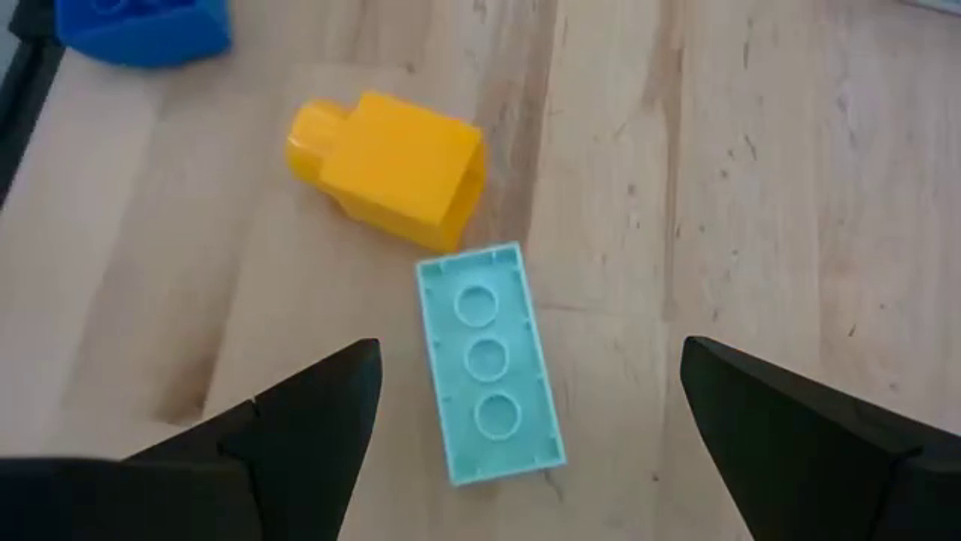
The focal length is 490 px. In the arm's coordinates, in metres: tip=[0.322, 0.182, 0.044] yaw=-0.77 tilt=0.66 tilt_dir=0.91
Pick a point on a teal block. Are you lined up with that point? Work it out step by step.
Teal block: pixel (488, 365)
Going straight down, the gripper lands at: (529, 366)
Gap right in the image ≈ -0.011 m
Gap up in the image ≈ -0.001 m
Image right, in the arm's axes = (cos(yaw), sin(yaw)) = (cos(-0.77), sin(-0.77)) = (0.718, -0.696)
Image up, in the arm's axes = (-sin(yaw), cos(yaw)) = (0.696, 0.718)
Move = gap right × image right + gap up × image up = -0.011 × (0.718, -0.696) + (-0.001) × (0.696, 0.718) = (-0.009, 0.007) m
Target = tip + move = (0.322, 0.182) + (-0.009, 0.007) = (0.313, 0.189) m
Length of the move = √((-0.009)² + 0.007²) = 0.011 m
Lined up (within 0.02 m)? 0.011 < 0.02, so yes
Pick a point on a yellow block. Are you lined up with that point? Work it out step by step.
Yellow block: pixel (394, 170)
Going straight down, the gripper lands at: (529, 366)
Gap right in the image ≈ -0.035 m
Gap up in the image ≈ 0.050 m
Image right, in the arm's axes = (cos(yaw), sin(yaw)) = (cos(-0.77), sin(-0.77)) = (0.718, -0.696)
Image up, in the arm's axes = (-sin(yaw), cos(yaw)) = (0.696, 0.718)
Move = gap right × image right + gap up × image up = -0.035 × (0.718, -0.696) + 0.050 × (0.696, 0.718) = (0.010, 0.060) m
Target = tip + move = (0.322, 0.182) + (0.010, 0.060) = (0.332, 0.242) m
Length of the move = √(0.010² + 0.060²) = 0.061 m
Lined up (within 0.02 m)? 0.061 ≥ 0.02, so no
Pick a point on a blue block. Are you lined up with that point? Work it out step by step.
Blue block: pixel (143, 30)
Going straight down, the gripper lands at: (529, 366)
Gap right in the image ≈ -0.124 m
Gap up in the image ≈ 0.109 m
Image right, in the arm's axes = (cos(yaw), sin(yaw)) = (cos(-0.77), sin(-0.77)) = (0.718, -0.696)
Image up, in the arm's axes = (-sin(yaw), cos(yaw)) = (0.696, 0.718)
Move = gap right × image right + gap up × image up = -0.124 × (0.718, -0.696) + 0.109 × (0.696, 0.718) = (-0.013, 0.165) m
Target = tip + move = (0.322, 0.182) + (-0.013, 0.165) = (0.309, 0.347) m
Length of the move = √((-0.013)² + 0.165²) = 0.166 m
Lined up (within 0.02 m)? 0.166 ≥ 0.02, so no
